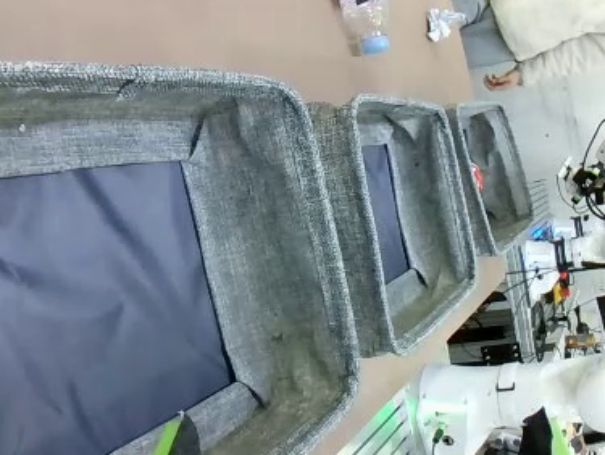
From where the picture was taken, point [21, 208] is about 28.4 centimetres away.
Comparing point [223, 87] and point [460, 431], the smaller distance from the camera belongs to point [223, 87].
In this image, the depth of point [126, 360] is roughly 32.9 centimetres.
